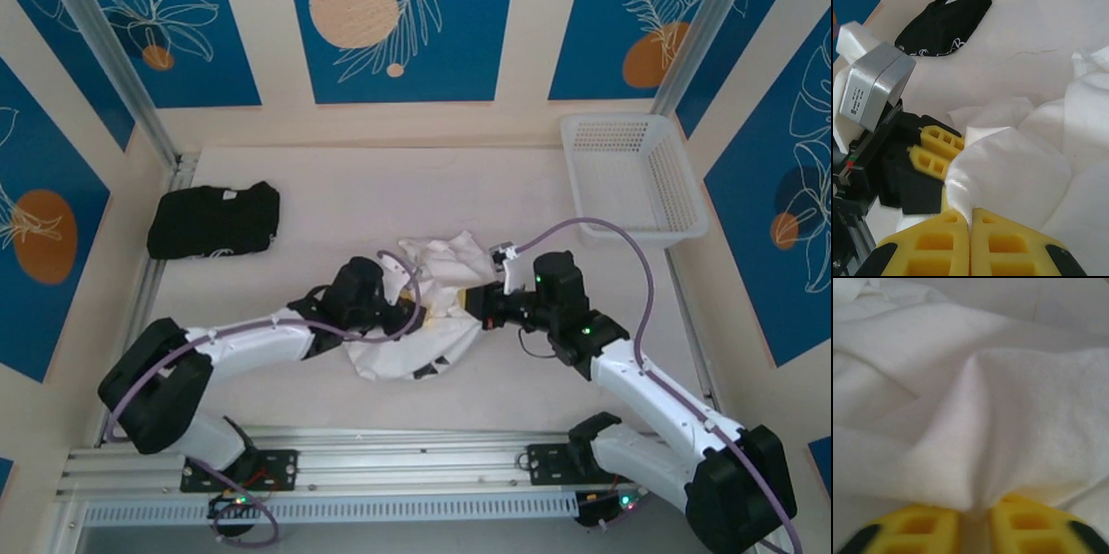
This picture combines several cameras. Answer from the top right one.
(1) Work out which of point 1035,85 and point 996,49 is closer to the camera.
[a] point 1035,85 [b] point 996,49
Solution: a
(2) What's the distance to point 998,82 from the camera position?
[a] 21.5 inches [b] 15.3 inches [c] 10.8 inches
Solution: b
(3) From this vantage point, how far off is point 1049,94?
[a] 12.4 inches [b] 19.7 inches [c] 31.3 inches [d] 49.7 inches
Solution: a
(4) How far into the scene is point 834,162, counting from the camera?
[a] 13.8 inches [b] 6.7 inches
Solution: b
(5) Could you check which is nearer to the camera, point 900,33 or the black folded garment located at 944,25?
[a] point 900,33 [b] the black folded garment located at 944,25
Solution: b
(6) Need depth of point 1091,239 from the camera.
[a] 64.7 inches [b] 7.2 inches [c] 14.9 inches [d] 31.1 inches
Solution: b
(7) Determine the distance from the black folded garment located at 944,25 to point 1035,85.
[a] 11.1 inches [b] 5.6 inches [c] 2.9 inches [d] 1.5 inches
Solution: a
